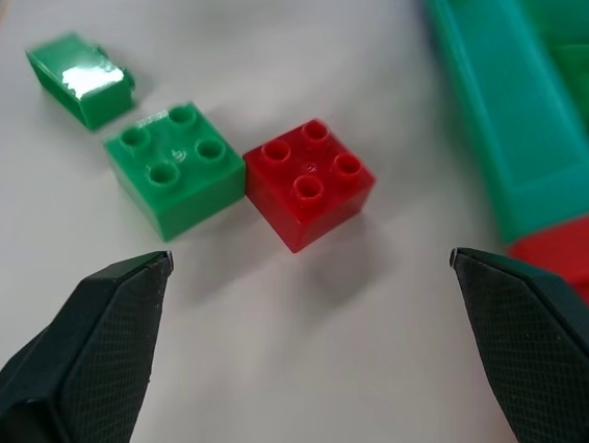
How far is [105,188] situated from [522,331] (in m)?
0.134

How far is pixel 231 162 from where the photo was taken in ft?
0.436

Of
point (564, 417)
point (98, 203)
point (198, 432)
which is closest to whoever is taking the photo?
point (564, 417)

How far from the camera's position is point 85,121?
151mm

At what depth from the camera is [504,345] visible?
0.260ft

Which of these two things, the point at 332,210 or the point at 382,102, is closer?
the point at 332,210

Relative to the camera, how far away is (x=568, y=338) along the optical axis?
0.062 metres

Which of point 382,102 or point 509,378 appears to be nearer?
point 509,378

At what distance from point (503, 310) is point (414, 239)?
0.224 feet

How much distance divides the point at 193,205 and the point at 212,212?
0.012m

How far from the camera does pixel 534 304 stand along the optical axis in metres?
0.070

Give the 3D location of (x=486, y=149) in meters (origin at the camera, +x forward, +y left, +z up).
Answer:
(0.140, -0.066, 0.025)

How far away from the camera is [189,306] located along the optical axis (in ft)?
0.416

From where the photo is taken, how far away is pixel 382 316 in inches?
5.18

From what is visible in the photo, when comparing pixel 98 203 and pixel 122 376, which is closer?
pixel 122 376

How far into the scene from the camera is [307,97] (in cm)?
17.7

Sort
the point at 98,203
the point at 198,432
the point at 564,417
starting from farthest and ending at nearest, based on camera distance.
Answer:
1. the point at 98,203
2. the point at 198,432
3. the point at 564,417

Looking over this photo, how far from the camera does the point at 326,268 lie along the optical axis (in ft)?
0.456

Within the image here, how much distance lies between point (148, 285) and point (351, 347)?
67mm

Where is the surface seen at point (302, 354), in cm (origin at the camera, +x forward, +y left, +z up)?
(12.3, -0.2, -4.0)

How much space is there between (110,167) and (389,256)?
0.347ft

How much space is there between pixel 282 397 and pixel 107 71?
5.03 inches

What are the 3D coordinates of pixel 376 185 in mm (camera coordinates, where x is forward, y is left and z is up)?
(158, -31, 14)
